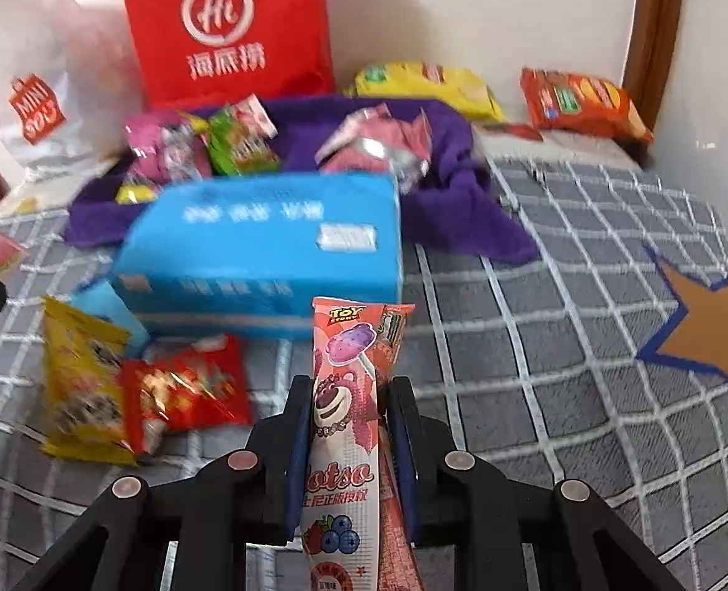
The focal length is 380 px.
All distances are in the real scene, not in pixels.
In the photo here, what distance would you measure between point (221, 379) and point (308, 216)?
0.303ft

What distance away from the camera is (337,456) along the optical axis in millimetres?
89

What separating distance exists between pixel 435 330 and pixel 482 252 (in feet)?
0.24

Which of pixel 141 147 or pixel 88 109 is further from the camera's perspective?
pixel 88 109

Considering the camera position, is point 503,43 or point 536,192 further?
point 503,43

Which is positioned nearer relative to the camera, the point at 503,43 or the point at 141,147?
the point at 141,147

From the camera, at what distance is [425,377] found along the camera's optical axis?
7.56 inches

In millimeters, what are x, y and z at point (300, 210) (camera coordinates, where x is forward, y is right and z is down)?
(190, -32, -43)

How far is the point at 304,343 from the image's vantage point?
0.21m

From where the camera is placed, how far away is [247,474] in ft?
0.24

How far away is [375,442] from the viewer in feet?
0.29

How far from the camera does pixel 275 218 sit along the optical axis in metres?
0.19

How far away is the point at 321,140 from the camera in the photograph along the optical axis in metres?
0.36

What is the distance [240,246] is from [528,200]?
0.757 feet

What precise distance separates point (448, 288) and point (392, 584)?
0.601ft

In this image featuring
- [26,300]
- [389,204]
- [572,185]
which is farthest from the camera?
[572,185]

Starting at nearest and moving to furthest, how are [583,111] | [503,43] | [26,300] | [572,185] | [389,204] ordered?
1. [389,204]
2. [26,300]
3. [572,185]
4. [583,111]
5. [503,43]

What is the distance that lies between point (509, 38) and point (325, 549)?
58.8cm

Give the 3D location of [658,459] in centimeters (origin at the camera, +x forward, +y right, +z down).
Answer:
(14.0, 15.3, 8.5)

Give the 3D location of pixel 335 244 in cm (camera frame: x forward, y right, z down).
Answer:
(17.5, -1.3, -2.3)

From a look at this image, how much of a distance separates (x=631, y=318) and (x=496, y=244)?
10.7 cm

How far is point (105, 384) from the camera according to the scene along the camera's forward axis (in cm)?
15.6

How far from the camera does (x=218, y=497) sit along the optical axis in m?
0.06
